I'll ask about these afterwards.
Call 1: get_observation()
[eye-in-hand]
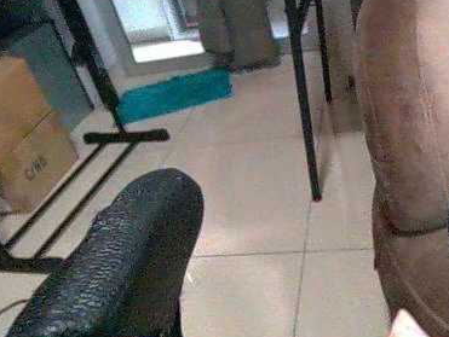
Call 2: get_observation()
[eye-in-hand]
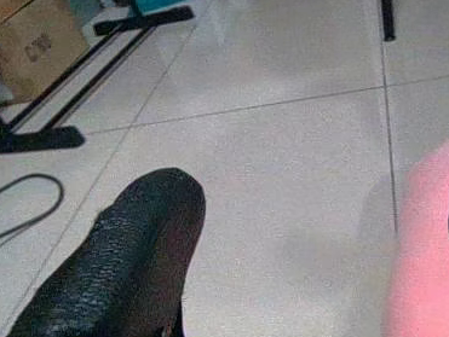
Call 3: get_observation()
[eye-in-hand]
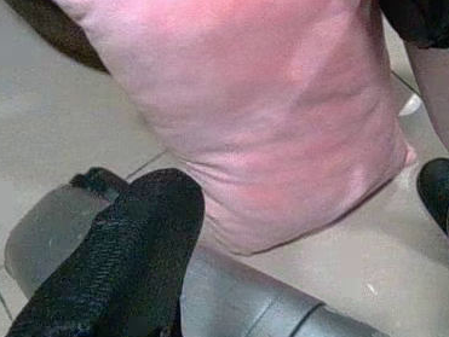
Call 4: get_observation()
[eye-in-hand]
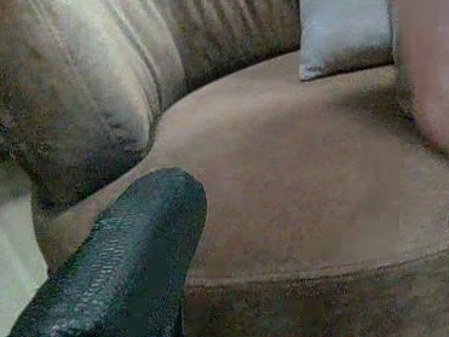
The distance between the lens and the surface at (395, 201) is 398 mm.
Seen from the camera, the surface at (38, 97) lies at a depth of 474 mm.
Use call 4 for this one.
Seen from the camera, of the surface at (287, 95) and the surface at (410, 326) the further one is the surface at (287, 95).
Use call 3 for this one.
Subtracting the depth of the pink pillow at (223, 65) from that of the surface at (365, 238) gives 182 mm.
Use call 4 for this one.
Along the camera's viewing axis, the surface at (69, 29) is 498 mm out.
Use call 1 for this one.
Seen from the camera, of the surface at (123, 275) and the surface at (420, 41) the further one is the surface at (420, 41).
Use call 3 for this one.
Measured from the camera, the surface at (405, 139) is 600 mm away.
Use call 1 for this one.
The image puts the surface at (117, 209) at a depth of 83 mm.
